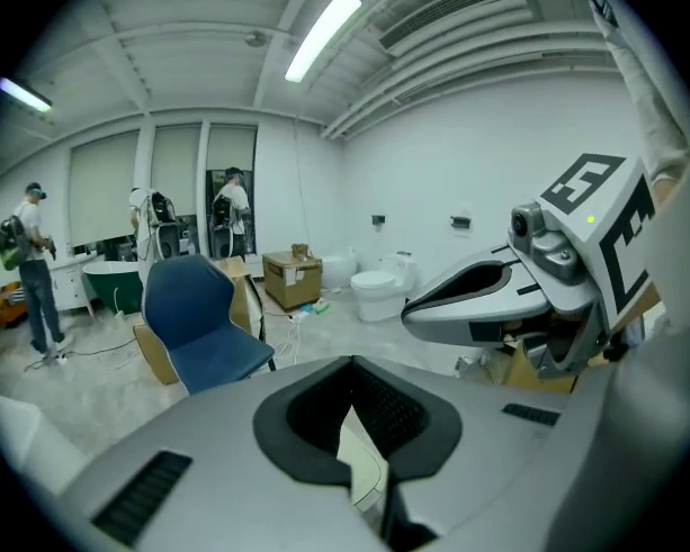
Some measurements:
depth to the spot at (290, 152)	2.42 metres
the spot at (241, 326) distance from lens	0.98 metres
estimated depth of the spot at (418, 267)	1.96 metres
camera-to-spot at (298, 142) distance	2.42 metres
